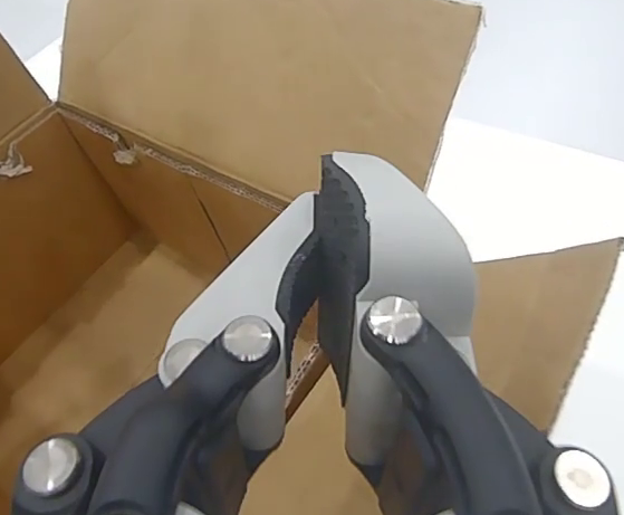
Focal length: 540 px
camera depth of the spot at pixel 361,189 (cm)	10.8
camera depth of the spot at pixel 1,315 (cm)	44.6
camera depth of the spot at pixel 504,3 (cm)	167.9
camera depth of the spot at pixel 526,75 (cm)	146.2
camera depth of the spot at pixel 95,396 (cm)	43.4
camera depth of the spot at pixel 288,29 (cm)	27.3
